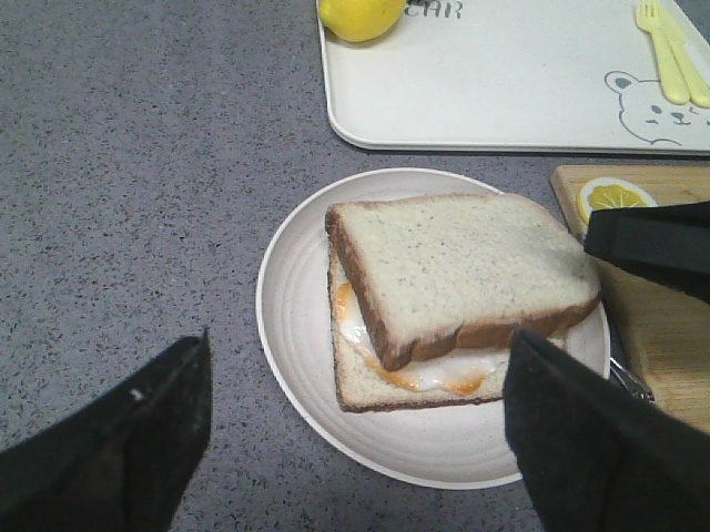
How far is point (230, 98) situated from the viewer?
0.423m

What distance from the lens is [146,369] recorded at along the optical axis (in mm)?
90

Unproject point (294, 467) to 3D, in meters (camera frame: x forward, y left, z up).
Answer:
(0.271, 0.030, -0.112)

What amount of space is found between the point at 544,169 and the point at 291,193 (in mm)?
196

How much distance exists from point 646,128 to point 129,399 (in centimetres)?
48.7

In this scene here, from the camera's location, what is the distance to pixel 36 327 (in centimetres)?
29.6

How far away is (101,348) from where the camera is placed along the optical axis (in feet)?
0.964

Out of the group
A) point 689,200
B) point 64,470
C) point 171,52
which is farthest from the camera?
point 171,52

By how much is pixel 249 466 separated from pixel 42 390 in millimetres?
112

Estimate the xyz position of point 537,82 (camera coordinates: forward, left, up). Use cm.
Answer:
(48.2, -16.0, 14.0)

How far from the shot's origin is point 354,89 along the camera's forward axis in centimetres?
44.4

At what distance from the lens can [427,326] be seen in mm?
272

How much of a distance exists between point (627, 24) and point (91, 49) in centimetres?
50.3

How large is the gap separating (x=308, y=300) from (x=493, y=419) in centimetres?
12.2

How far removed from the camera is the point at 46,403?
0.274 metres

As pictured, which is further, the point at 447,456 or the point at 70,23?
the point at 70,23

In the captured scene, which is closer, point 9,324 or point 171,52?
point 9,324

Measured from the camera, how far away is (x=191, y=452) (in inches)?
3.81

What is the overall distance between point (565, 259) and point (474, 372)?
0.281 ft

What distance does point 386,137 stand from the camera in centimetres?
41.5

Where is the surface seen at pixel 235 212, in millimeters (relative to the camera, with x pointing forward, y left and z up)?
(359, 79, 19)

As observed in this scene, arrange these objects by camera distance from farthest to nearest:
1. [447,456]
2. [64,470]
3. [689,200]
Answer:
1. [689,200]
2. [447,456]
3. [64,470]
